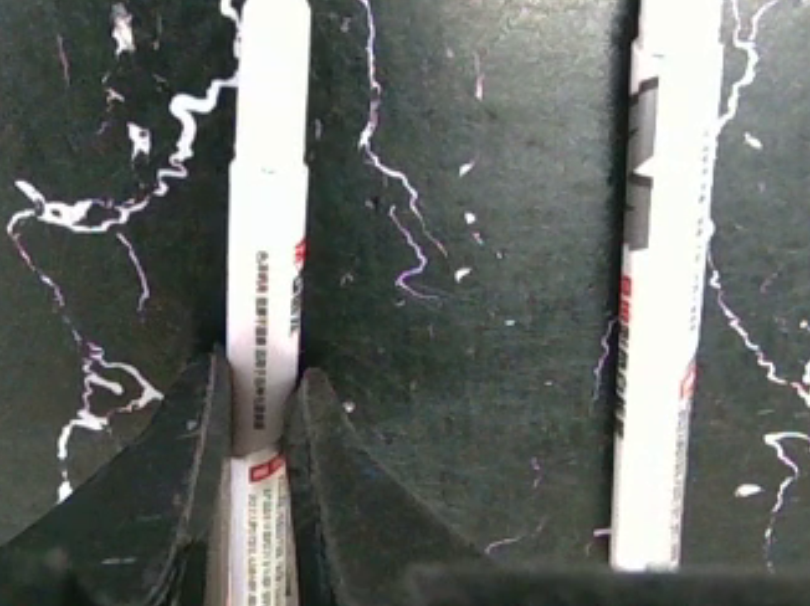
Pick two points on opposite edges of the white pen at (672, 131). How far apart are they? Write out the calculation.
Real size ≈ 1.0 cm
Edges: (629, 129), (716, 134)
Size in pixels = √((716 - 629)² + (134 - 129)²) = 87 px
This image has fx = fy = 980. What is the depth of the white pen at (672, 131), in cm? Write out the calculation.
Distance = focal length · real size / size in pixels = 980 · 1.0 / 87 = 11.3 cm
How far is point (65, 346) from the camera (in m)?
0.148
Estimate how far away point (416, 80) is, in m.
0.122
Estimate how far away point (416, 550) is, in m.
0.078
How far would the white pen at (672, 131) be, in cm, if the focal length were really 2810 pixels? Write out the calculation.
Distance = focal length · real size / size in pixels = 2810 · 1.0 / 87 = 32.3 cm
